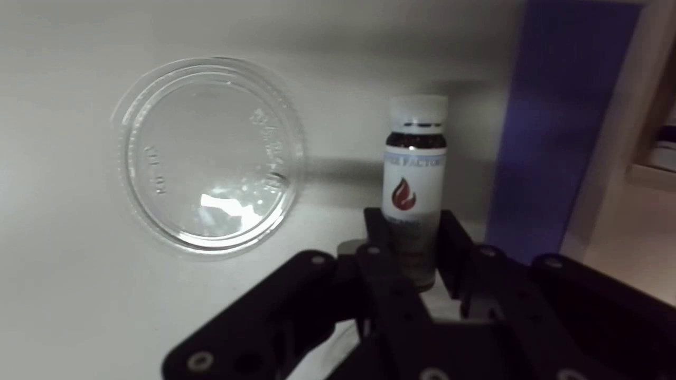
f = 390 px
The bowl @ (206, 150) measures 11.9 centimetres across.
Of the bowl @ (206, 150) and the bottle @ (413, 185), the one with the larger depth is the bowl.
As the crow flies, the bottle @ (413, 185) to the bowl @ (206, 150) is 14.8 centimetres.
